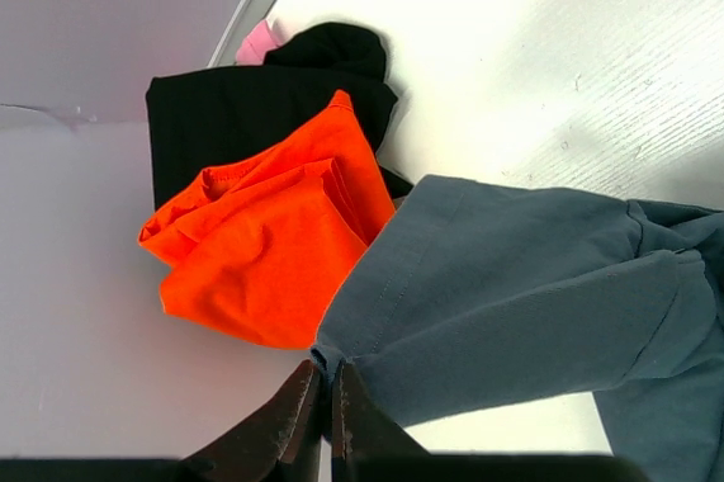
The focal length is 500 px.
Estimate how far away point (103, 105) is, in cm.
48.9
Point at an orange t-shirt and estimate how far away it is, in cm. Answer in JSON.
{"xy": [264, 242], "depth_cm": 37.4}
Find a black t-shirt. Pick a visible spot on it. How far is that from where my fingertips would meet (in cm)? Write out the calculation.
Where the fingertips would meet: pixel (330, 369), depth ≈ 14.9 cm
Black t-shirt: pixel (227, 107), depth ≈ 39.0 cm
Forward = object depth − fingertip depth = 39.0 − 14.9 = 24.1 cm
Right of the fingertips ≈ -9.0 cm
Down from the fingertips ≈ -17.9 cm
Total distance = √(forward² + right² + down²) = √(24.1² + (-9.0)² + (-17.9)²) = 31.3 cm
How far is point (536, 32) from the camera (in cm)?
31.0
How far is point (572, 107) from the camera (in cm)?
31.1
